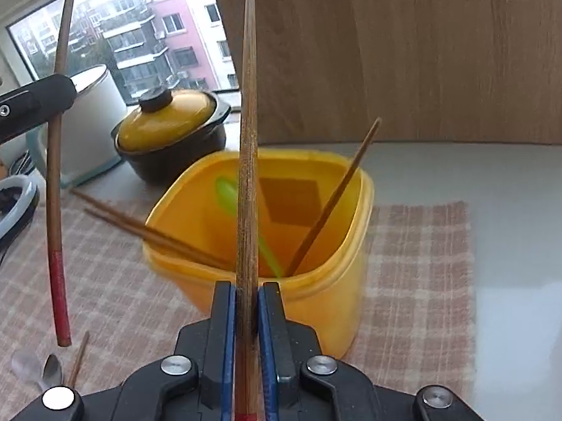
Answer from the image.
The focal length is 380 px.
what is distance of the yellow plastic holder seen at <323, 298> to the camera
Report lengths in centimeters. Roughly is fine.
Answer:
20 centimeters.
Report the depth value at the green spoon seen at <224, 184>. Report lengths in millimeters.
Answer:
306 millimeters or so.
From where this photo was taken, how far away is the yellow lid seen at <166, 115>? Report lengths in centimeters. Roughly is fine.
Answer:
Looks like 50 centimeters.
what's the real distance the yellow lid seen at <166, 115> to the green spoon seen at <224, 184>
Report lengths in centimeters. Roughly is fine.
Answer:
Roughly 24 centimeters.
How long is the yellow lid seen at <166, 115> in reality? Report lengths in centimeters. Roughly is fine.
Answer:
About 14 centimeters.
